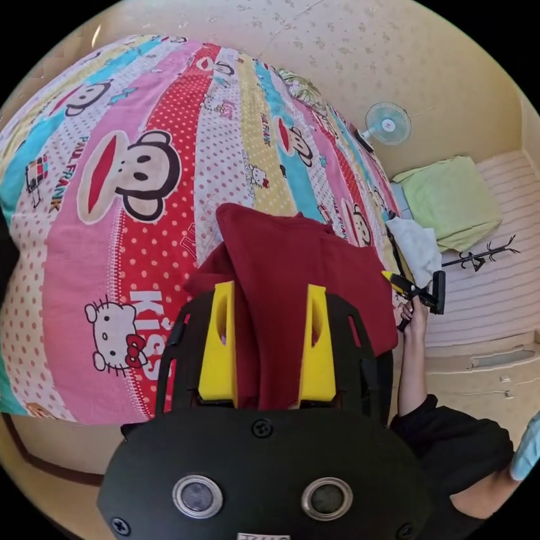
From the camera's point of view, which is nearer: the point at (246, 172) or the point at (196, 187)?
It looks like the point at (196, 187) is nearer.
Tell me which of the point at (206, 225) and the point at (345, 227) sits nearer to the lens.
The point at (206, 225), by the look of it.
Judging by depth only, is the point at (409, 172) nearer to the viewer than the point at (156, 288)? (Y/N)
N
